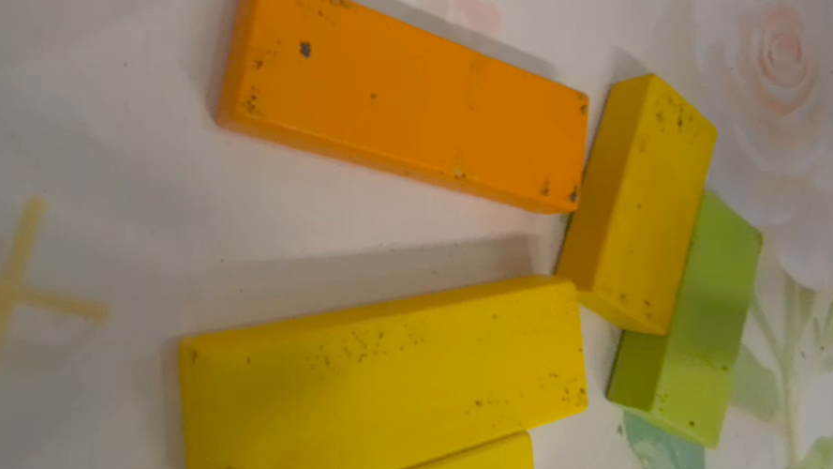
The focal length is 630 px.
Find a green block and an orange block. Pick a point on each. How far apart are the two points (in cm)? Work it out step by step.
Green block: pixel (673, 372), depth ≈ 17.1 cm
Orange block: pixel (354, 87), depth ≈ 12.7 cm
Difference in the image plane ≈ 10.7 cm
Depth difference = 17.1 − 12.7 = 4.4 cm
Distance = √(difference in the image plane² + depth difference²) = √(10.7² + 4.4²) = 11.6 cm
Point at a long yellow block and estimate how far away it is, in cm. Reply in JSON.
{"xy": [335, 400], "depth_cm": 12.1}
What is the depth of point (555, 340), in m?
0.15
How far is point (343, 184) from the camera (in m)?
0.14
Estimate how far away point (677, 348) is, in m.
0.17
